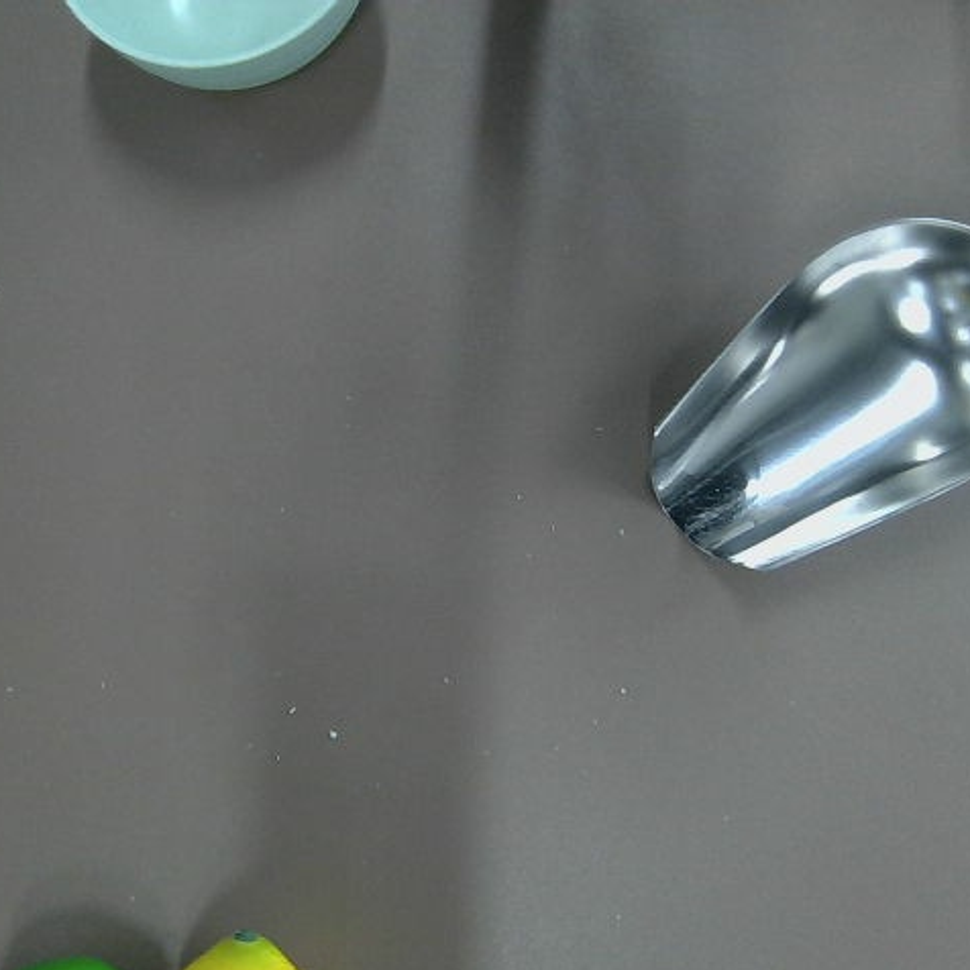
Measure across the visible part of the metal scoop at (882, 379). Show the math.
True size ≈ 9.6 cm
Edge pixels: (825, 256), (936, 495)
Size in the image = √((936 - 825)² + (495 - 256)²) = 264 px
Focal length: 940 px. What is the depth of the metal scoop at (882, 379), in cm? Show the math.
Depth = focal length · true size / size in the image = 940 · 9.6 / 264 = 34.2 cm
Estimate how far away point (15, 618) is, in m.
0.408
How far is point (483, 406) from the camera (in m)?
0.392
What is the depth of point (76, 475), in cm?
41.0
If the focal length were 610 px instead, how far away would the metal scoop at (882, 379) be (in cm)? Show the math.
Depth = focal length · true size / size in the image = 610 · 9.6 / 264 = 22.2 cm
